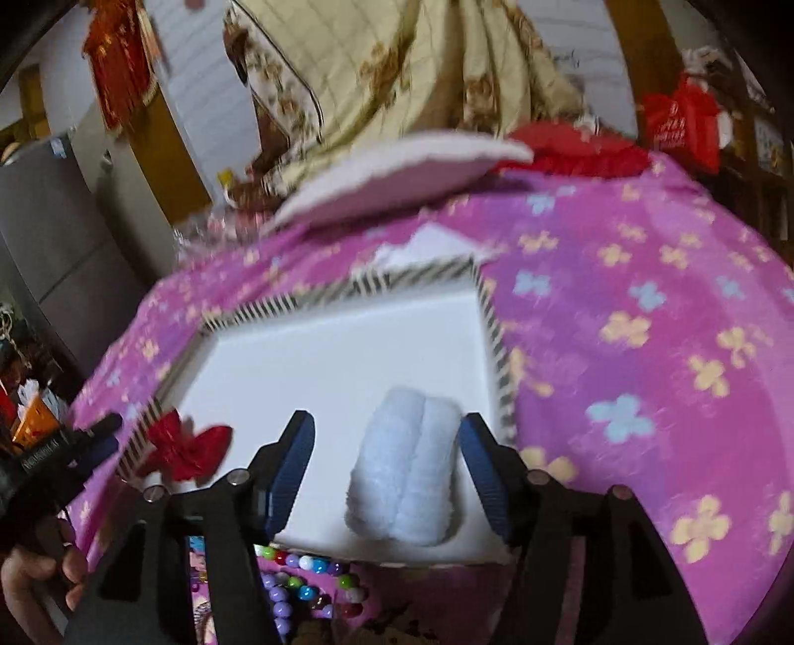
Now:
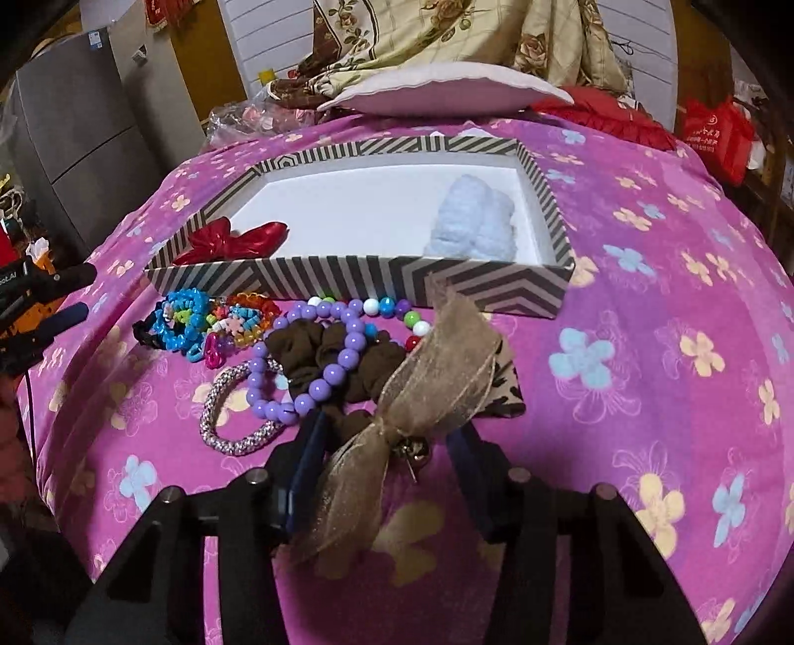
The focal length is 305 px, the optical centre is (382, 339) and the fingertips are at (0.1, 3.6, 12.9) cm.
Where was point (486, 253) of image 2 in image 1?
[407, 536]
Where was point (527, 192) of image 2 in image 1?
[488, 346]
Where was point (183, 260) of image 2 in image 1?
[143, 469]
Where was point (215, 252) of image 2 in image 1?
[169, 461]
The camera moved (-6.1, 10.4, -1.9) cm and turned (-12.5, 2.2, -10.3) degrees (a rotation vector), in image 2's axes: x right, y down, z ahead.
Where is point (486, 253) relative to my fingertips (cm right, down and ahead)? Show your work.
Match in image 1: (407, 536)
Lens distortion: too large to triangulate
Depth by eye ~ 14.8 cm
Right of the camera ~ 5.4 cm
Down from the camera ~ -4.5 cm
Offset = (right, down, depth) - fingertips = (5.4, -4.5, 14.8) - (0.1, 3.6, 12.9) = (5.3, -8.1, 1.9) cm
Between the fingers? no
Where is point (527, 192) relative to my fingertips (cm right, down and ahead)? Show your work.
Match in image 1: (488, 346)
Lens distortion: too large to triangulate
Depth by eye ~ 22.5 cm
Right of the camera ~ 12.9 cm
Down from the camera ~ -13.1 cm
Offset = (right, down, depth) - fingertips = (12.9, -13.1, 22.5) - (0.1, 3.6, 12.9) = (12.8, -16.7, 9.6) cm
Between the fingers? no
